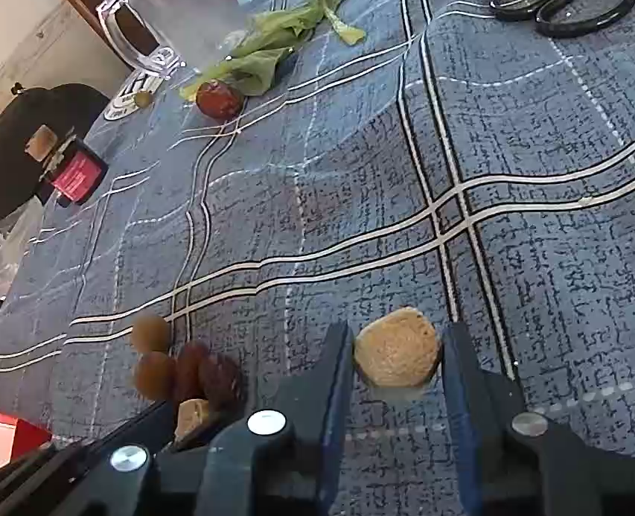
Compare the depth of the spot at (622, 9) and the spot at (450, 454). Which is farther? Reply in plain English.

Between the spot at (622, 9) and the spot at (450, 454), the one lying at greater depth is the spot at (622, 9).

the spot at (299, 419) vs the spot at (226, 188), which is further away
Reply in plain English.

For the spot at (299, 419) versus the spot at (226, 188), the deeper object is the spot at (226, 188).

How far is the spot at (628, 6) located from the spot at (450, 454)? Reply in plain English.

Between the spot at (628, 6) and the spot at (450, 454), the distance is 234mm.

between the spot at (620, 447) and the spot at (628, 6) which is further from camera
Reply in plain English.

Of the two, the spot at (620, 447) and the spot at (628, 6), the farther is the spot at (628, 6).

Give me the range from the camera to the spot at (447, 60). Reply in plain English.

The distance from the camera to the spot at (447, 60) is 209mm.

